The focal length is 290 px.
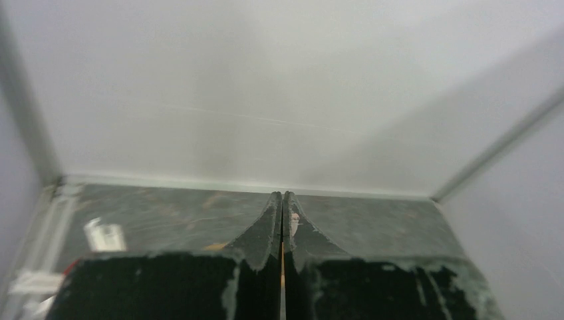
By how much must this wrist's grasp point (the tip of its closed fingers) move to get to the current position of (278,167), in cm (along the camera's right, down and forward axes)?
(-2.1, 0.0, 64.7)

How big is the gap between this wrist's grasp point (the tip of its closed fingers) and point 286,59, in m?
0.461

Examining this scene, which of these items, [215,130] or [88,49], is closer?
[88,49]

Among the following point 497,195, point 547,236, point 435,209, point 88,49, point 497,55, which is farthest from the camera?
point 435,209

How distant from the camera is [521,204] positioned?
32.31 inches

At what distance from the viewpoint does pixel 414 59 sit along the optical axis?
2.008ft

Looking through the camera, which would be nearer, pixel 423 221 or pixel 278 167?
pixel 278 167

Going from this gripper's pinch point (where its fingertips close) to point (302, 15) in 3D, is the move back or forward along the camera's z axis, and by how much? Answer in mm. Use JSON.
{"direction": "forward", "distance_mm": 349}

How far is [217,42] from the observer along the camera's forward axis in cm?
50.6

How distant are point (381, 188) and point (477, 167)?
321 mm

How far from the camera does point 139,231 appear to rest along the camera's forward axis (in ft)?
2.080

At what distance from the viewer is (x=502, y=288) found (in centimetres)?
84.4

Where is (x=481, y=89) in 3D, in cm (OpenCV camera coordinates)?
(48.9, -18.0, 71.5)

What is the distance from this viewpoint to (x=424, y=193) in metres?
1.055

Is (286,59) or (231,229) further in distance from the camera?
(231,229)

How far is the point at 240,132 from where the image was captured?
67.6 cm

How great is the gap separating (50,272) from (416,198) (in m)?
1.029

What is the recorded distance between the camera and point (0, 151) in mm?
493

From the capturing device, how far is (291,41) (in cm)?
53.0

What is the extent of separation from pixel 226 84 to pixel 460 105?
603 millimetres

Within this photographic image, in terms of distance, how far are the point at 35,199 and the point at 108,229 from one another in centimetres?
32.8

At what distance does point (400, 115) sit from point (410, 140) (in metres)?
0.119

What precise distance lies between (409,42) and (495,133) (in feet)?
1.659

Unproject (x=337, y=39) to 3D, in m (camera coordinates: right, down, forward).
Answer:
(0.097, -0.230, 0.546)

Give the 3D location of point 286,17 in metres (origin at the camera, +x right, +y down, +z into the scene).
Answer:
(0.000, -0.248, 0.496)

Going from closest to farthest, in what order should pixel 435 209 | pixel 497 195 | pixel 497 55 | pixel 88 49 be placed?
1. pixel 88 49
2. pixel 497 55
3. pixel 497 195
4. pixel 435 209

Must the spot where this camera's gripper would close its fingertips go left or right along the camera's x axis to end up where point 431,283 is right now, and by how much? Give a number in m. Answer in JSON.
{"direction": "right", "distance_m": 0.018}
